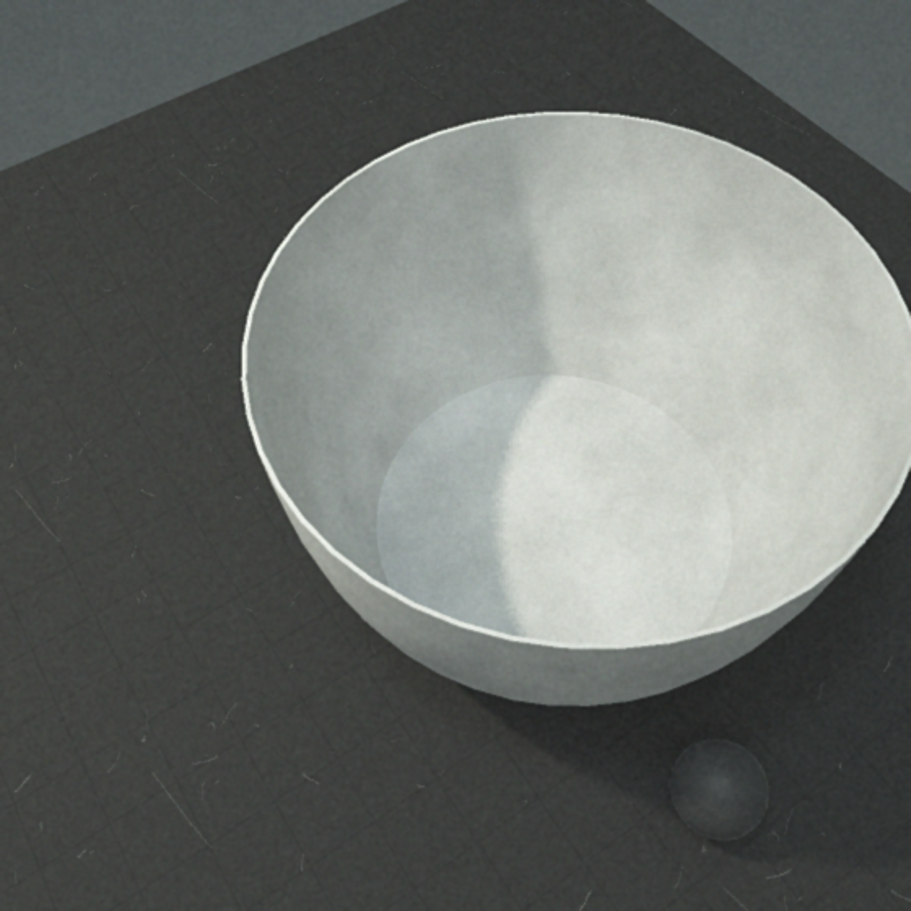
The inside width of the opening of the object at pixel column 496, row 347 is 0.229 meters.
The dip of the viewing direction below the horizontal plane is 58°.
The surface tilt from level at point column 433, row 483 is 0°.
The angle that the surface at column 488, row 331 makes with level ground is 69°.
